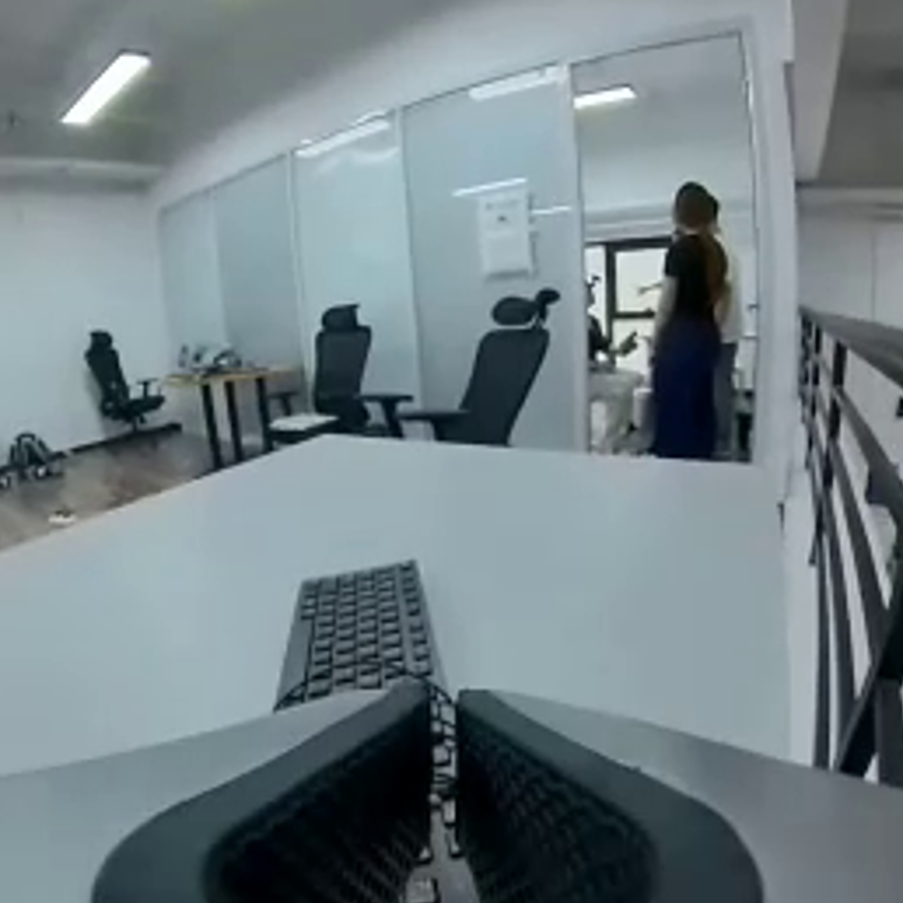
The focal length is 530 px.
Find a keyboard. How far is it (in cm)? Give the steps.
Pixel: (355, 631)
Opposite edges: (288, 645), (429, 617)
Span in pixels = √((429 - 288)² + (645 - 617)²) = 144 px
Real span ≈ 12.4 cm
Depth = focal length × real span / span in pixels = 530 × 12.4 / 144 = 45.6 cm
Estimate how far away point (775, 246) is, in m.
2.112
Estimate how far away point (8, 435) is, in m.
4.118
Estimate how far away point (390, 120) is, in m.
3.137
